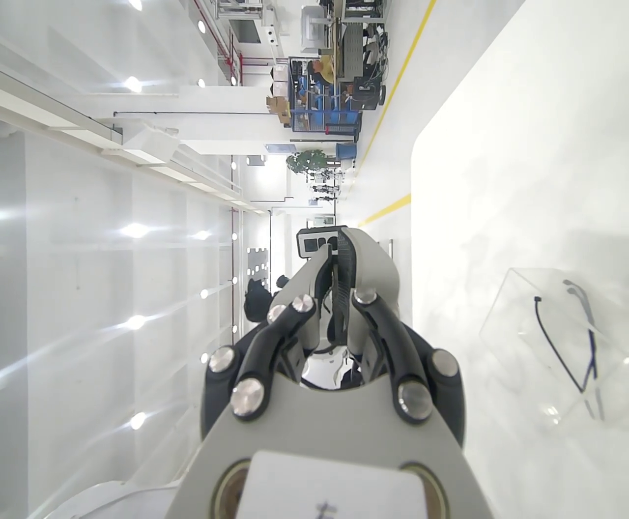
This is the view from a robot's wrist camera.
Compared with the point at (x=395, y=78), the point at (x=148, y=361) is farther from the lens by 1.43 m.
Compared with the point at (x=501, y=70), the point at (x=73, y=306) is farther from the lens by 3.01 m.
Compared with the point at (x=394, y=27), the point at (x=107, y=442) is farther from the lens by 0.62 m.
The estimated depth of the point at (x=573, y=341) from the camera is 0.19 m.
